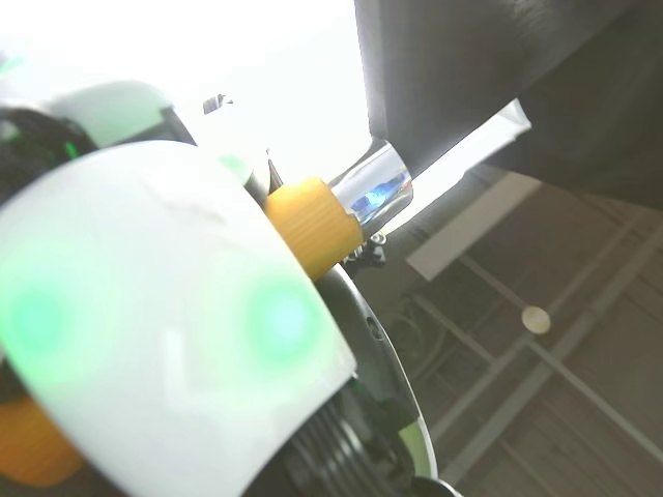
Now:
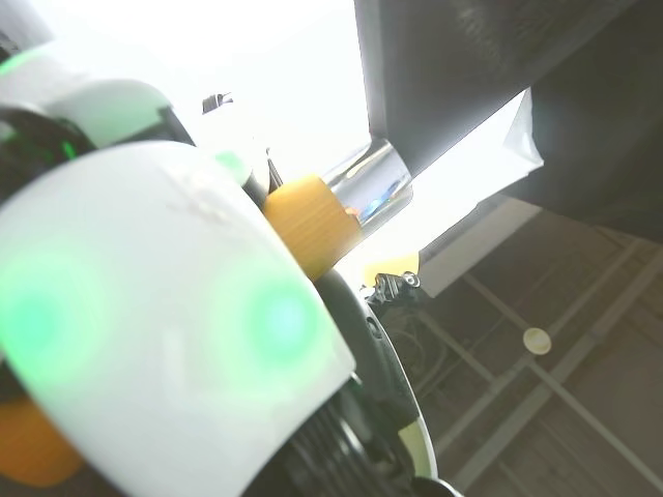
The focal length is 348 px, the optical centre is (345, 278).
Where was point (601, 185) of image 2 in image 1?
[593, 151]
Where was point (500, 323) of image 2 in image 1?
[499, 303]
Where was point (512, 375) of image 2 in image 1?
[511, 355]
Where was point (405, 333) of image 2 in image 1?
[403, 318]
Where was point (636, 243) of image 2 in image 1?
[635, 218]
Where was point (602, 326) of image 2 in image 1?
[601, 303]
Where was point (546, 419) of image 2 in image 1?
[547, 398]
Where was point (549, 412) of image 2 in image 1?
[550, 391]
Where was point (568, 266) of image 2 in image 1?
[566, 244]
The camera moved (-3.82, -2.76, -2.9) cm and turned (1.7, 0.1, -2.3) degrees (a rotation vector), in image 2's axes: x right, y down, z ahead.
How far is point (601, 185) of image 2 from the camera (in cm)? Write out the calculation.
Same point in image 1: (593, 151)
Lens distortion: too large to triangulate
Depth by eye ≈ 89.8 cm
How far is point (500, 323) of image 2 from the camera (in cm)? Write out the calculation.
Same point in image 1: (499, 303)
Lens distortion: small
Corrected for the turn = (499, 303) rotated by (-1.7, -0.1, 2.3) degrees = (497, 320)
Parallax in x = 497 - 500 = -3 px, too small to triangulate
Depth by eye ≈ 239.0 cm
